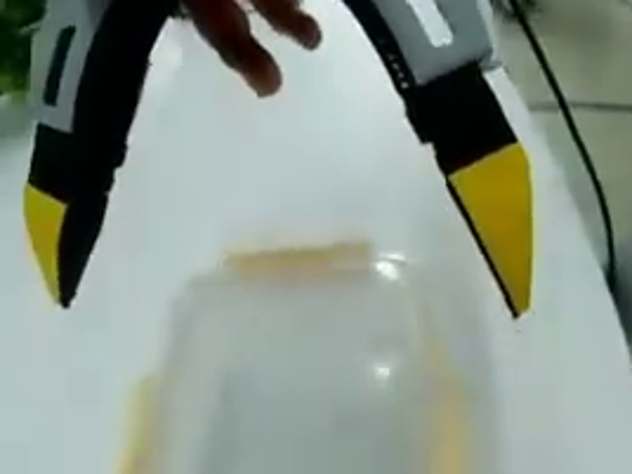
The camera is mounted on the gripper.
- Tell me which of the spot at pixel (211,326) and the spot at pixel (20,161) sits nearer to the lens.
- the spot at pixel (211,326)
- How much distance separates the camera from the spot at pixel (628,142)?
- 167.3 centimeters.
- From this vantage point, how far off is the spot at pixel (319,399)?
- 24.0 centimeters from the camera.
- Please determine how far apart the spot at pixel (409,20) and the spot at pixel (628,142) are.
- approx 199.4 centimeters
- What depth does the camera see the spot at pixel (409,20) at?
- Approximately 11.5 centimeters.
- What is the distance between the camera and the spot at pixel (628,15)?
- Roughly 268.1 centimeters from the viewpoint.
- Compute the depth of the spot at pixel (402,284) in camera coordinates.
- It's about 28.6 centimeters away.
